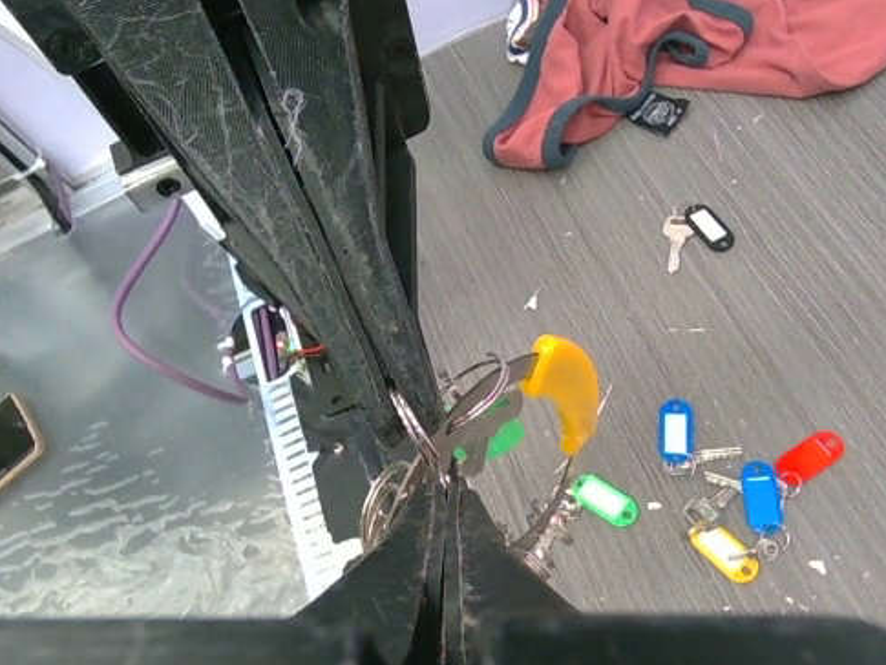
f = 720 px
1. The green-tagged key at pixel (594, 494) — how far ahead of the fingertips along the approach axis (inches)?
7.6 inches
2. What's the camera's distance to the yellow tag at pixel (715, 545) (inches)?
18.2 inches
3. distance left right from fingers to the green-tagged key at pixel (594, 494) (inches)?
right 3.8 inches
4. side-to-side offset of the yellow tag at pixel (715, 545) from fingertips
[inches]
right 6.7 inches
